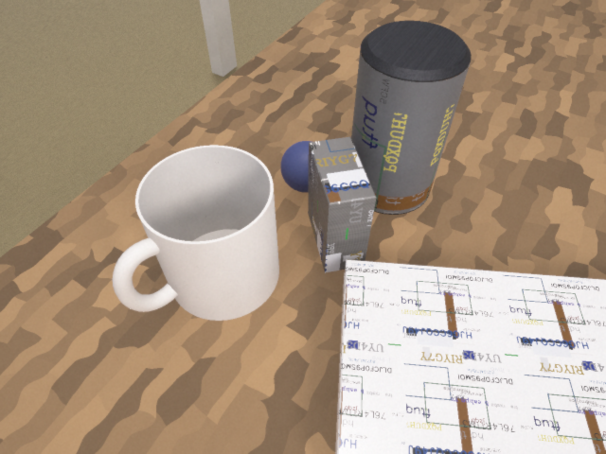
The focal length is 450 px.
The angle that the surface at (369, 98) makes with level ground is 90 degrees.
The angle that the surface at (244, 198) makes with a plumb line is 0 degrees.
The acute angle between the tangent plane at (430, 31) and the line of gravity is 90 degrees.
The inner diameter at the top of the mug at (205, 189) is 72 millimeters.
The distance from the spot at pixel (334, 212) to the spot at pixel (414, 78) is 87 millimeters.
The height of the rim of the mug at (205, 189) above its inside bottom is 79 millimeters.
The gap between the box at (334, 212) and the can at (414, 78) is 10 millimeters.
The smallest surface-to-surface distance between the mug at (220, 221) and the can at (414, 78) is 76 millimeters.
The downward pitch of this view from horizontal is 51 degrees.
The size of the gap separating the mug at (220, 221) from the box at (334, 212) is 30 millimeters.
